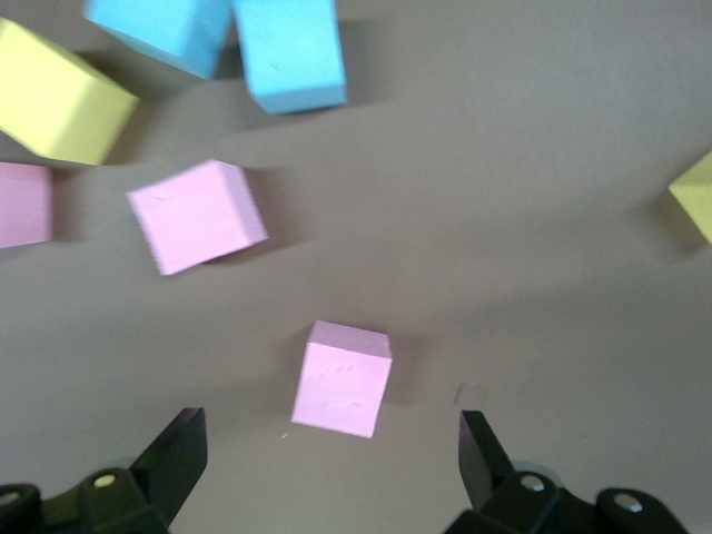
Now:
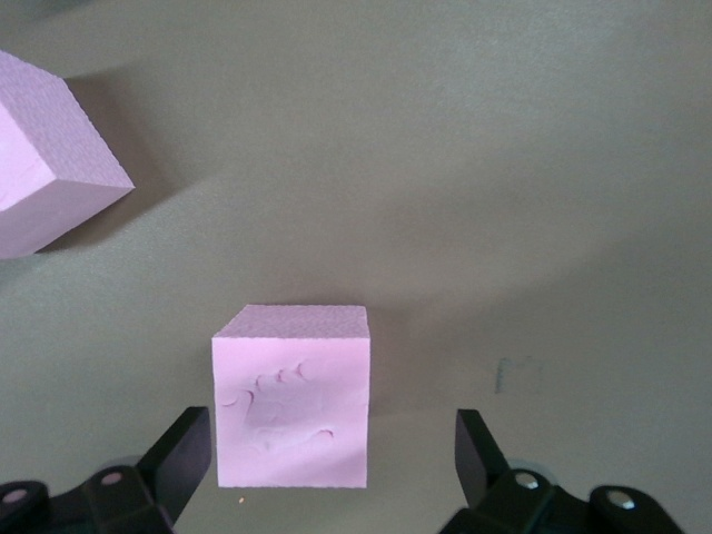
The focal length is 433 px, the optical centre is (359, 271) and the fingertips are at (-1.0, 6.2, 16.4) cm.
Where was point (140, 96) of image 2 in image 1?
[284, 186]
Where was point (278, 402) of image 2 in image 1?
[335, 382]
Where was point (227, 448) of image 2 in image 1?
[302, 401]
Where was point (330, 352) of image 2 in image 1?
[369, 362]
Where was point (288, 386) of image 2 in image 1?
[343, 376]
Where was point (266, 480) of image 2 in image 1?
[319, 422]
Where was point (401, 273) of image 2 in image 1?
[411, 319]
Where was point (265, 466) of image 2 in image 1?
[320, 415]
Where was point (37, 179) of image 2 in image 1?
[239, 244]
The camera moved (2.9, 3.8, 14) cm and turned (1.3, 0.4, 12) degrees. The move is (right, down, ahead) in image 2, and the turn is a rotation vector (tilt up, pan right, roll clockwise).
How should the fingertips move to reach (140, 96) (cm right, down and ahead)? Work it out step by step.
Same point in image 1: (284, 186)
Lens distortion: small
Corrected for the turn = (284, 186) rotated by (-1.3, -0.4, -12) degrees = (266, 214)
Parallax in x = 266 - 140 = 126 px
Pixels from centre = 266 - 359 = -93 px
Depth = (focal length × move right - pixels from centre × move ahead) / parallax = (433 × 2.9 - (-93) × 14) / 126 = (1255.7 - (-1302)) / 126 = 2557.7 / 126 = 20.3 cm
Right of the camera ≈ -10.4 cm
Down from the camera ≈ -8.3 cm
Offset = (right, down, depth) - fingertips = (-10.4, -8.3, 20.3) - (-1.0, 6.2, 16.4) = (-9.4, -14.5, 3.9) cm
Would the fingertips close on that exact spot? no
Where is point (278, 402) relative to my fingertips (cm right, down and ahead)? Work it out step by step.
Same point in image 1: (335, 382)
Lens distortion: small
Corrected for the turn = (335, 382) rotated by (-1.3, -0.4, -12) degrees = (357, 395)
Parallax in x = 357 - 278 = 79 px
Pixels from centre = 357 - 359 = -2 px
Depth = (focal length × move right - pixels from centre × move ahead) / parallax = (433 × 2.9 - (-2) × 14) / 79 = (1255.7 - (-28)) / 79 = 1283.7 / 79 = 16.2 cm
Right of the camera = (x - centre x) × depth / focal length = (278 - 359) × 16.2 / 433 = -3.0 cm
Down from the camera = (y - centre y) × depth / focal length = (402 - 271) × 16.2 / 433 = 4.9 cm
Offset = (right, down, depth) - fingertips = (-3.0, 4.9, 16.2) - (-1.0, 6.2, 16.4) = (-2.0, -1.3, -0.2) cm
Would the fingertips close on that exact spot? maybe
